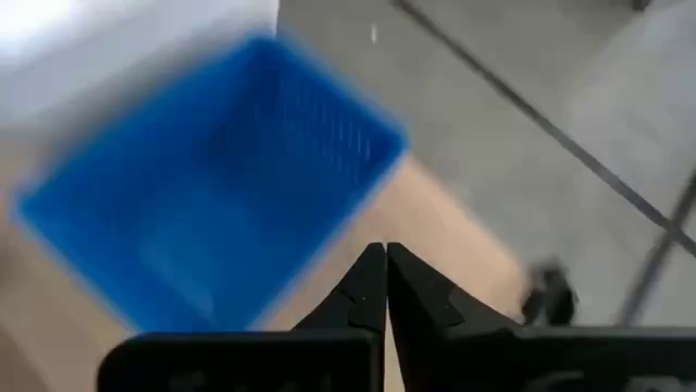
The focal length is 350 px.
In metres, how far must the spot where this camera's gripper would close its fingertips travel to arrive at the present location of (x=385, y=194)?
0.209

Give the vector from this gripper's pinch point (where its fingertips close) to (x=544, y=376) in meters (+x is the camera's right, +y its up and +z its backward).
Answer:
(0.009, 0.000, 0.073)

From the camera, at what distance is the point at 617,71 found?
6.461 feet

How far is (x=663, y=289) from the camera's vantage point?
1.464 meters

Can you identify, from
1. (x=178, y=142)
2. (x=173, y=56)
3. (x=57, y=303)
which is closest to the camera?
(x=173, y=56)

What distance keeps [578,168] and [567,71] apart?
607 mm

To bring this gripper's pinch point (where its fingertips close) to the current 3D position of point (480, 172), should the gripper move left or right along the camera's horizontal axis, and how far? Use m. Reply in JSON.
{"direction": "right", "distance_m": 0.524}

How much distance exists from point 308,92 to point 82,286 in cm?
29.2

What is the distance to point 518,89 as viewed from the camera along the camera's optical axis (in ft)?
5.822

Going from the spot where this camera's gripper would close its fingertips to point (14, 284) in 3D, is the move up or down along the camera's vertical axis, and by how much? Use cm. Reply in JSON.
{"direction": "down", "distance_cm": 6.2}

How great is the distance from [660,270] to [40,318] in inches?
78.05

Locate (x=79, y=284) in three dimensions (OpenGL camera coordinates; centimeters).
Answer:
(-26.2, -8.3, -33.1)

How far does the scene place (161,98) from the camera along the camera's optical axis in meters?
0.205

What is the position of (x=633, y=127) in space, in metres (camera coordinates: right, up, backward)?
(1.428, 0.355, -1.813)

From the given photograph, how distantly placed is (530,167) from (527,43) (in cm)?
79.4

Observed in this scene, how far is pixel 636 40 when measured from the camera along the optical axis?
2.108 meters

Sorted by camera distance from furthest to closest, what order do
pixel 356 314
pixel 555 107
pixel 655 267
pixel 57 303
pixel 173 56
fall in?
pixel 555 107 → pixel 655 267 → pixel 57 303 → pixel 173 56 → pixel 356 314

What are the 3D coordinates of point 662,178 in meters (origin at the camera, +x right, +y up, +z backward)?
(1.484, 0.091, -1.704)

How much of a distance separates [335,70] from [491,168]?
32.40 inches

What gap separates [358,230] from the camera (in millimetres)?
309

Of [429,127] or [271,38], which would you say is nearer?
[271,38]

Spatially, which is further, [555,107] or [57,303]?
[555,107]

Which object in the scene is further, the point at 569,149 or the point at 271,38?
the point at 569,149

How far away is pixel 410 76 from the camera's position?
167.9 cm

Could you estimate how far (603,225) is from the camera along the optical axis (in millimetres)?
1537

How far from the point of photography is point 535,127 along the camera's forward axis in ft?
5.552

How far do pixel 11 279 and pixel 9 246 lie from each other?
33 mm
